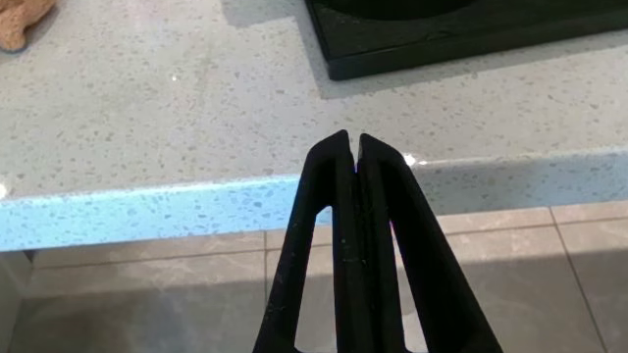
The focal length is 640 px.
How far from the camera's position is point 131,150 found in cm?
32.9

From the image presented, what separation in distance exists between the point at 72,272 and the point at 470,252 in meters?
0.827

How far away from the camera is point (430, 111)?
0.335 m

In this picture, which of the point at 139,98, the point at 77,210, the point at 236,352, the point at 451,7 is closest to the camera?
the point at 77,210

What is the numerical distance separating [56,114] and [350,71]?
0.166m

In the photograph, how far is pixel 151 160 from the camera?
322 millimetres

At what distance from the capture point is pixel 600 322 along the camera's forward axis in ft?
3.825

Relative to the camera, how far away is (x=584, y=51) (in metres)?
0.362

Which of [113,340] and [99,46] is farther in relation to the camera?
[113,340]

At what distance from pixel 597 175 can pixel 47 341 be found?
1.178m

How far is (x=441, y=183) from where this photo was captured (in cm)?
31.2

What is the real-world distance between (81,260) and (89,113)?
108.0 centimetres

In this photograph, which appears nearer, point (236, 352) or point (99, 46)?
point (99, 46)

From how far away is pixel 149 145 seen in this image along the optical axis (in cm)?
33.0

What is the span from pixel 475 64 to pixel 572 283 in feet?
3.237

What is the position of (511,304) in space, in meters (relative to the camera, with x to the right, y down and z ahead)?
(0.370, 0.241, 1.203)

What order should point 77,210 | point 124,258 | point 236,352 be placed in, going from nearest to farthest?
point 77,210 → point 236,352 → point 124,258

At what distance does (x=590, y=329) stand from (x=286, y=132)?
102.1cm

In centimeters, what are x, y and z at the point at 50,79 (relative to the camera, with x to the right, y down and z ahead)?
(-15.8, -5.8, 37.5)

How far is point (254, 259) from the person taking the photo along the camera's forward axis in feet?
4.316

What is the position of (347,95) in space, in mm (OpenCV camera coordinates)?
(18, -44, 348)

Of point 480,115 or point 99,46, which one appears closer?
point 480,115

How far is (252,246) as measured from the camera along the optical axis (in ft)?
4.374
